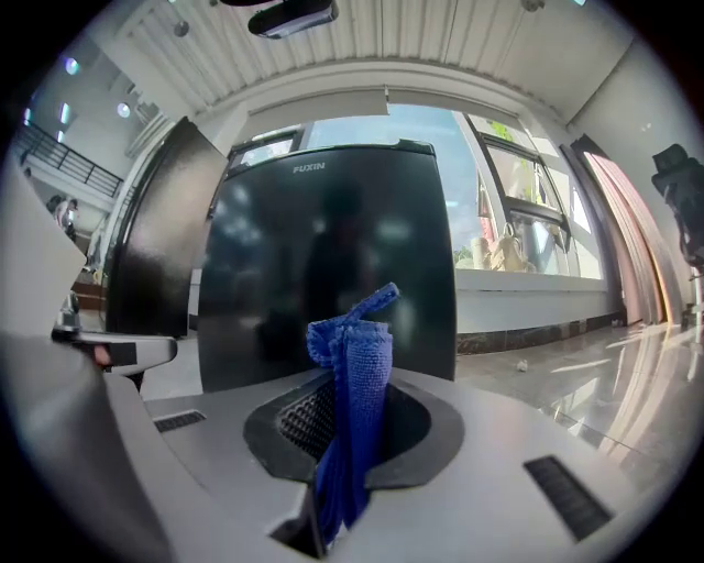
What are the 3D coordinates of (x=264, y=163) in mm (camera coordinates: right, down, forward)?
(-165, -214, 238)

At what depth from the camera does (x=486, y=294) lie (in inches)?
25.80

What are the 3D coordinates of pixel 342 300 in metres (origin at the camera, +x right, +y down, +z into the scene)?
(-0.016, 0.022, 0.198)

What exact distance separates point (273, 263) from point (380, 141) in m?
1.64

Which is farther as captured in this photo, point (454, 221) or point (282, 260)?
point (454, 221)

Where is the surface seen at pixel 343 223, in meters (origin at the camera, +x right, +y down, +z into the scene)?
(-0.016, -0.077, 0.208)

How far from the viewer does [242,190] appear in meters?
0.24

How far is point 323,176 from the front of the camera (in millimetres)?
218

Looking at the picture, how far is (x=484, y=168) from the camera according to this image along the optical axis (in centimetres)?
105.5

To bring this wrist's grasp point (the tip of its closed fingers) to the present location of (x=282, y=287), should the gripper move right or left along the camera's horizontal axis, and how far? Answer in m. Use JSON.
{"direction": "left", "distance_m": 0.090}

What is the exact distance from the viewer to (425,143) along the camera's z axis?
22.0 centimetres

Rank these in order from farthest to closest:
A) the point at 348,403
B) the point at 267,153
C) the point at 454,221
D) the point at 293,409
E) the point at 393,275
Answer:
the point at 267,153 > the point at 454,221 > the point at 393,275 > the point at 348,403 > the point at 293,409

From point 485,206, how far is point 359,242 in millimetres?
1510

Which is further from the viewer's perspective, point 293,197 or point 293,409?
point 293,197

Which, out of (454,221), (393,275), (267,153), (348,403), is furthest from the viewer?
(267,153)

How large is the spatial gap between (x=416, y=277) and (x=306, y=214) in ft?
0.55

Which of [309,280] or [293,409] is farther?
[309,280]

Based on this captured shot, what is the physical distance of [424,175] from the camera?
21.1 cm

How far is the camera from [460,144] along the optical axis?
1.17 metres

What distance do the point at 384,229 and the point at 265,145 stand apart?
208.7cm

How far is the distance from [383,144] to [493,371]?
0.70 m

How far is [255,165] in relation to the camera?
0.24m

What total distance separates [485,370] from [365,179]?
0.66 m

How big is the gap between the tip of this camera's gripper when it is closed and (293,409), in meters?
0.05

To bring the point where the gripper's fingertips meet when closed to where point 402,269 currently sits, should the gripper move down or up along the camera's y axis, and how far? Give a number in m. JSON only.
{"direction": "up", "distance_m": 0.068}

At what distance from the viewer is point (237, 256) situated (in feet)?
0.73

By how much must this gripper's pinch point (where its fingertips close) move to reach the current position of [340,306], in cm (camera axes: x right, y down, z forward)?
(-1.2, -2.5, 9.1)
